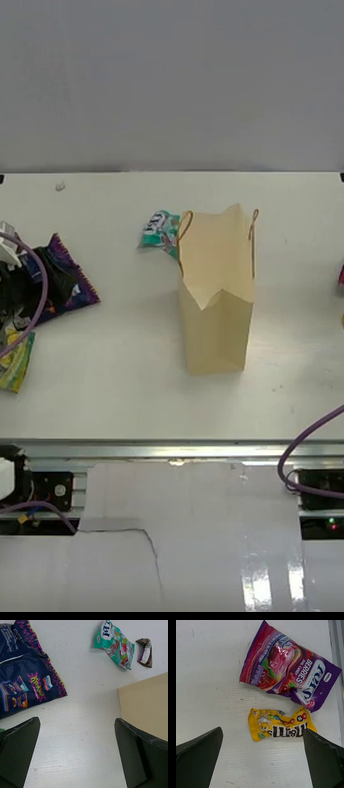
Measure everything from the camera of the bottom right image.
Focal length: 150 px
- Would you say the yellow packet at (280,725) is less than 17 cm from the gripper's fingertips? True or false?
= True
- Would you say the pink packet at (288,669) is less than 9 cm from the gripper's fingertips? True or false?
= False
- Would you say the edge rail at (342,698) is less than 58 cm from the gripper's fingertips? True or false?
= True
